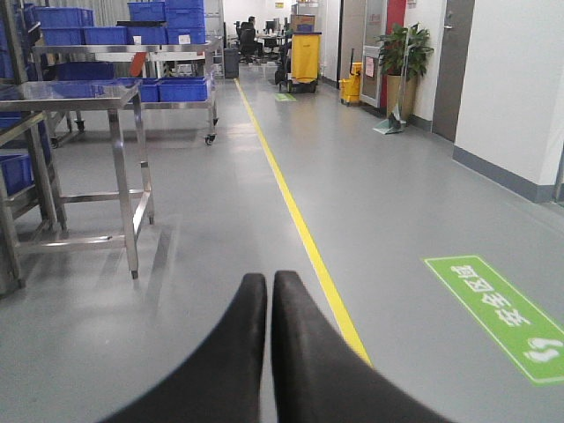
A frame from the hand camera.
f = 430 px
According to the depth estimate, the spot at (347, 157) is 3.6 meters from the camera.
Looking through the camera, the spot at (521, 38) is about 2.7 meters away.
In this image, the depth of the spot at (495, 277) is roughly 1.9 meters.
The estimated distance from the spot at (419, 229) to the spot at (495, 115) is 1.2 meters.
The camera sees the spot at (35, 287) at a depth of 1.8 meters.
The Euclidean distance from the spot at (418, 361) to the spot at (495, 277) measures 0.7 meters.
